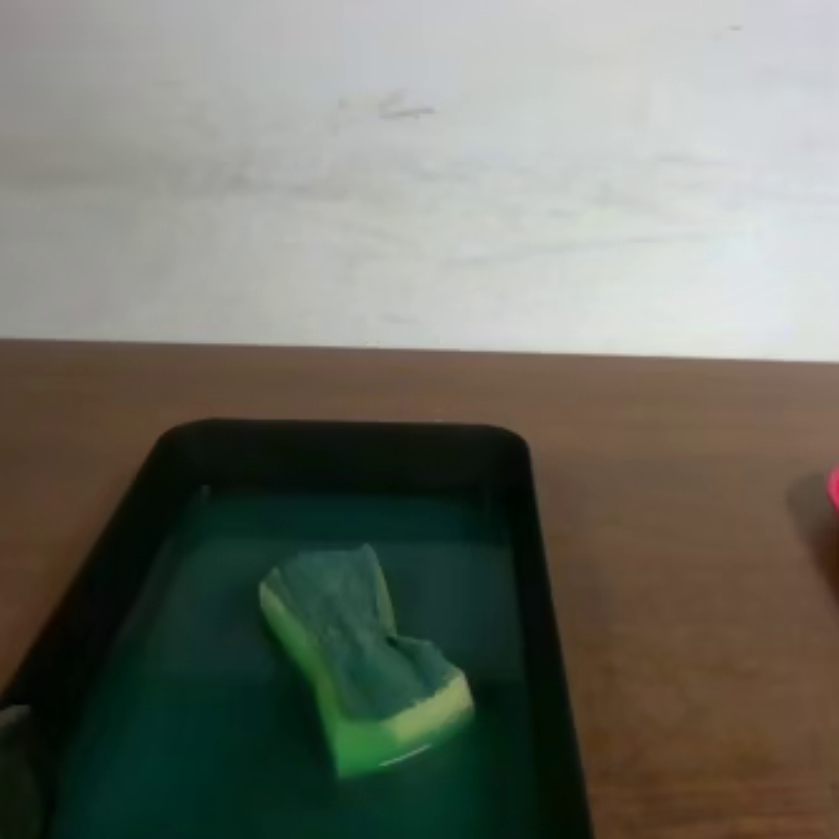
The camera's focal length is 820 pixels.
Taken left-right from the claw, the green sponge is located 25 mm left.
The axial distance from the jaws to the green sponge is 153 mm.
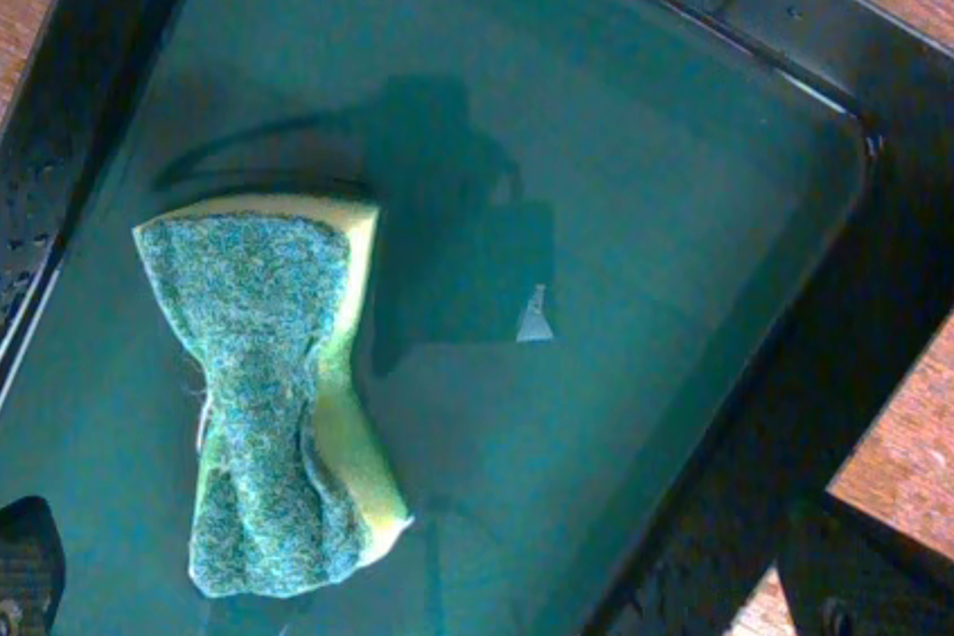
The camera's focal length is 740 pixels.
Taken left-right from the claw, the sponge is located 35 mm left.
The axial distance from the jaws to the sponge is 71 mm.
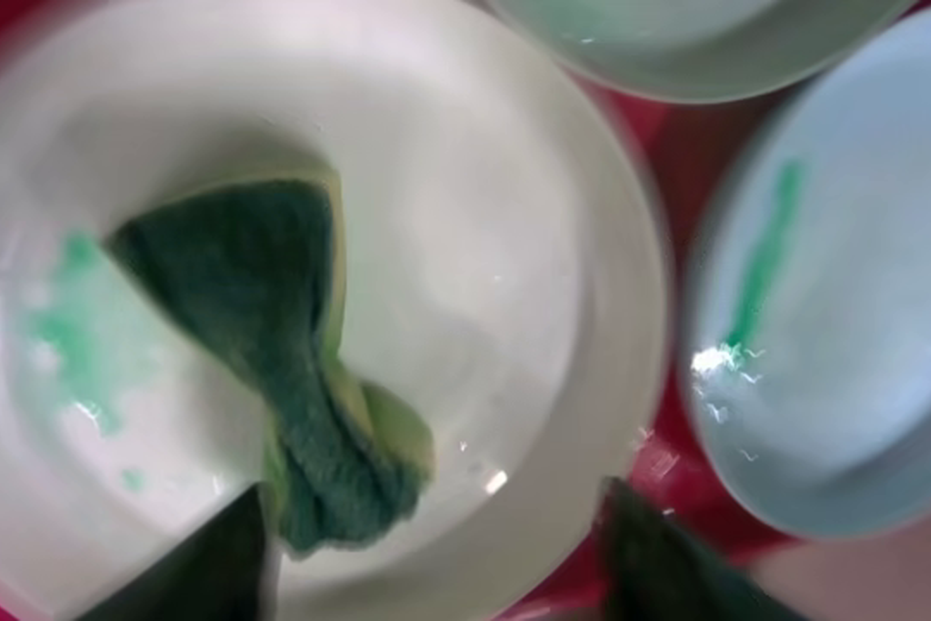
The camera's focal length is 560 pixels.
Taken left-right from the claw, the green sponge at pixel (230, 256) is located 41 mm left.
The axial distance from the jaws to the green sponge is 34 mm.
